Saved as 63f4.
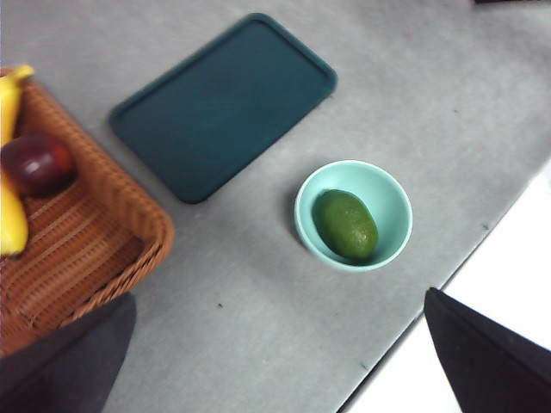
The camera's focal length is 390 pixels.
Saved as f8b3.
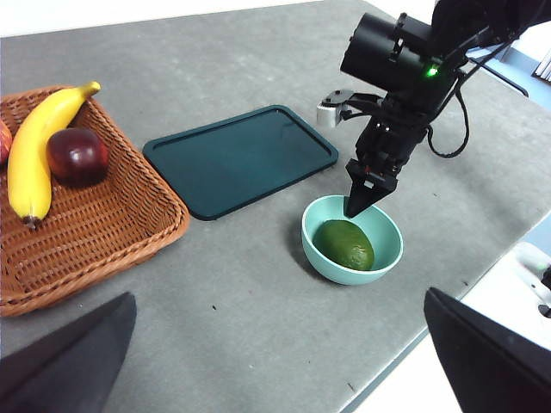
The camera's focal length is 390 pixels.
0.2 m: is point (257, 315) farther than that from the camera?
yes
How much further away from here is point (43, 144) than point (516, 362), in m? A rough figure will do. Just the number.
0.38
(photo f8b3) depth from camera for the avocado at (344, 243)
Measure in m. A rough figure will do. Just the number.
0.44
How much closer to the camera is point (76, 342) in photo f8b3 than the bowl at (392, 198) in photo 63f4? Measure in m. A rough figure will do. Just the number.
0.33
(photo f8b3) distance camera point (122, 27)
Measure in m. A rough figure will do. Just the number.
0.78
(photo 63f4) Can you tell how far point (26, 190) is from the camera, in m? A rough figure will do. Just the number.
0.40
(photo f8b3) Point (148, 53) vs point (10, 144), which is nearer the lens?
point (10, 144)
